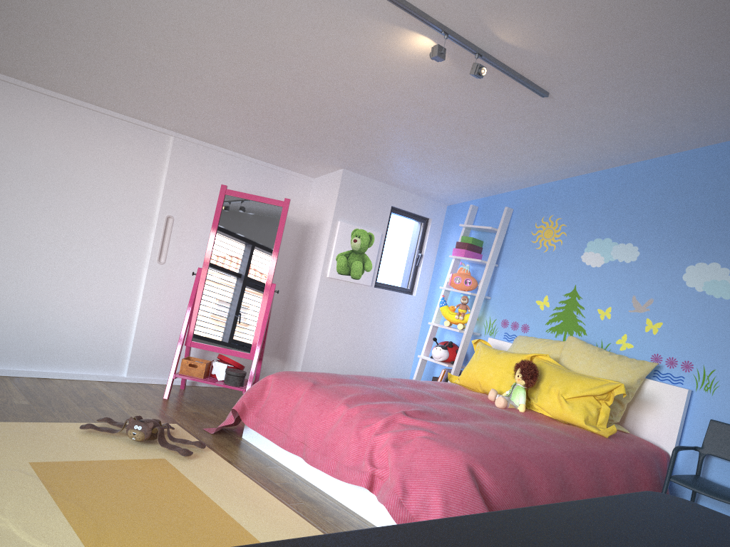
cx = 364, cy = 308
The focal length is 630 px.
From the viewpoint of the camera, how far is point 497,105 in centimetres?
362

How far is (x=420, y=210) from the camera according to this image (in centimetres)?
542

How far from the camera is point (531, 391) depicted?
3.98 meters

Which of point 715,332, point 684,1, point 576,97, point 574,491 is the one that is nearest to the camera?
point 684,1

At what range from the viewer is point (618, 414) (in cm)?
394

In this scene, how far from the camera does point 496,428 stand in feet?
10.2

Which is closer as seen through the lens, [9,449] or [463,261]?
[9,449]

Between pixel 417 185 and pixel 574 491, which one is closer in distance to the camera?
pixel 574 491

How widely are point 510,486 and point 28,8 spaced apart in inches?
121

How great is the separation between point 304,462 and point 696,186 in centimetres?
300

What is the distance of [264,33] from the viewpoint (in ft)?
9.94

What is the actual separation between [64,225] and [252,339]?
54.6 inches

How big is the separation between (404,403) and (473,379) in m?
1.17

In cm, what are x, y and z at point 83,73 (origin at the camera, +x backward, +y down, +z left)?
(-354, -132, 158)

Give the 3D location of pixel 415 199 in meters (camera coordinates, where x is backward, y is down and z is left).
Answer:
(-5.36, -0.93, -0.43)

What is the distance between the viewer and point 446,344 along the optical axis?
5.07m

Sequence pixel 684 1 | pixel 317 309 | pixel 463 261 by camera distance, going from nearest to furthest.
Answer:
pixel 684 1 → pixel 317 309 → pixel 463 261

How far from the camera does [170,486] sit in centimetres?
271

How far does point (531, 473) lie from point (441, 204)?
126 inches

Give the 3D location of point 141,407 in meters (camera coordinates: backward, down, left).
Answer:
(-3.84, 0.61, 1.36)

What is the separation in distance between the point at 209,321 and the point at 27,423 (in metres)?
1.44

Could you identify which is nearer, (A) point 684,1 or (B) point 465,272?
(A) point 684,1

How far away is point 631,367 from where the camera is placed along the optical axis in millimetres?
3954
